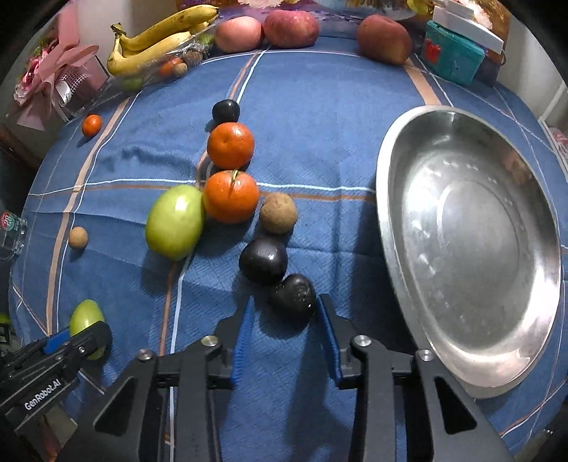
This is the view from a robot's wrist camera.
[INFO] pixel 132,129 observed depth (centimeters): 20.0
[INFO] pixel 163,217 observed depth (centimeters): 11.7
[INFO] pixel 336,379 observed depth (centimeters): 6.5
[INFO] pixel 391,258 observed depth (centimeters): 9.7
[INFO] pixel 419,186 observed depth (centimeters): 13.9
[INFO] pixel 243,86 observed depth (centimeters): 19.0
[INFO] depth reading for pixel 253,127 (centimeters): 16.9
